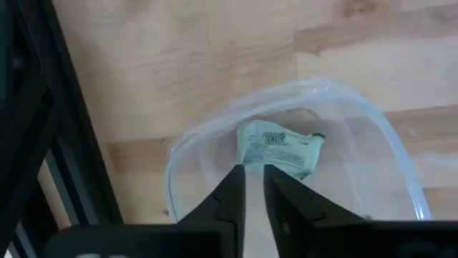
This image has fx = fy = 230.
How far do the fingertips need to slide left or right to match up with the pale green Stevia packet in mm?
right by 9
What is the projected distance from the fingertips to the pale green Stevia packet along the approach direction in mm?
9
